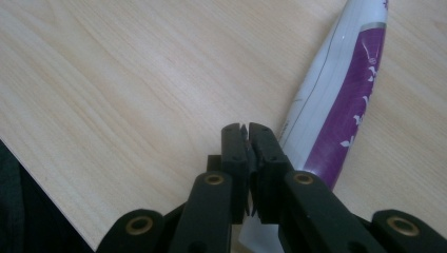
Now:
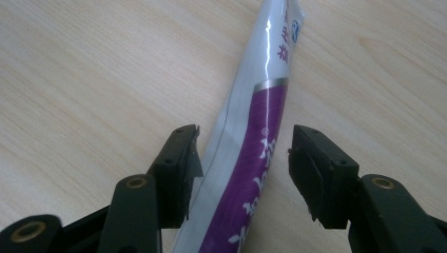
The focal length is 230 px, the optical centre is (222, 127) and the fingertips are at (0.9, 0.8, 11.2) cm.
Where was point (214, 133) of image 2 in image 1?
[311, 72]
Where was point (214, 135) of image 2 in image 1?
[311, 73]
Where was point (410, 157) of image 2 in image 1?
out of view
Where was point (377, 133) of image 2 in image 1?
out of view
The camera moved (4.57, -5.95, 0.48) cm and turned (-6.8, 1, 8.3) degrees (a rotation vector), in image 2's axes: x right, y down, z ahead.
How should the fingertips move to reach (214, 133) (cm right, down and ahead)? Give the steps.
In image 1: (311, 72)
Lens distortion: small
With the camera's turn undone = (311, 72) rotated by (6.8, -1, -8.3) degrees = (299, 30)
Disparity in y = 30 - 133 = -103 px
Pixels from centre = 30 - 127 = -97 px
Depth = (focal length * move down - pixels from centre * move ahead) / disparity = (230 * (-5.95) - (-97) * 0.48) / (-103) = (-1368.5 - (-46.56)) / (-103) = -1321.94 / (-103) = 12.8 cm
Right of the camera = (x - centre x) * depth / focal length = (214 - 222) * 12.8 / 230 = -0.4 cm
Down from the camera = (y - centre y) * depth / focal length = (133 - 127) * 12.8 / 230 = 0.3 cm
From the fingertips = (right, down, depth) - fingertips = (-0.4, 0.3, 12.8) - (0.9, 0.8, 11.2) = (-1.3, -0.5, 1.6) cm
Would closing now pinch that exact spot? no
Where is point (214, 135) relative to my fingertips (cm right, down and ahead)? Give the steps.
In image 1: (311, 73)
Lens distortion: small
With the camera's turn undone = (311, 73) rotated by (6.8, -1, -8.3) degrees = (299, 31)
Disparity in y = 31 - 135 = -104 px
Pixels from centre = 31 - 127 = -96 px
Depth = (focal length * move down - pixels from centre * move ahead) / disparity = (230 * (-5.95) - (-96) * 0.48) / (-104) = (-1368.5 - (-46.08)) / (-104) = -1322.42 / (-104) = 12.7 cm
Right of the camera = (x - centre x) * depth / focal length = (214 - 222) * 12.7 / 230 = -0.4 cm
Down from the camera = (y - centre y) * depth / focal length = (135 - 127) * 12.7 / 230 = 0.4 cm
From the fingertips = (right, down, depth) - fingertips = (-0.4, 0.4, 12.7) - (0.9, 0.8, 11.2) = (-1.3, -0.4, 1.5) cm
Would closing now pinch that exact spot? no
